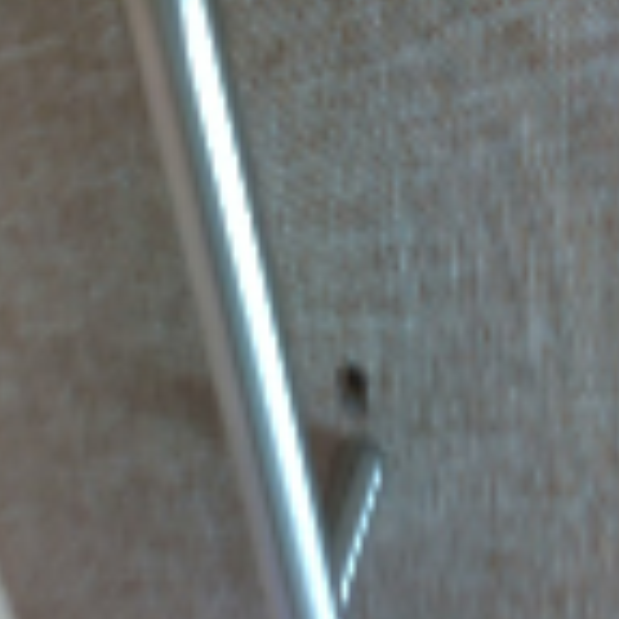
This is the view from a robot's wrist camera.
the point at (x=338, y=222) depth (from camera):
14.2 cm
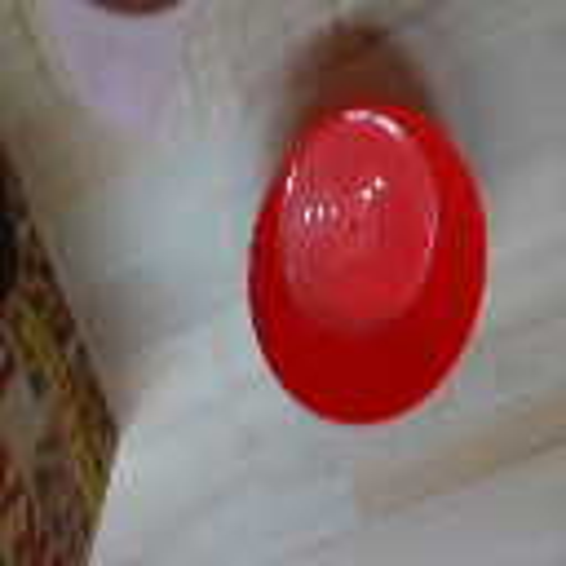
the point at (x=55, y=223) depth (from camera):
29.0 cm
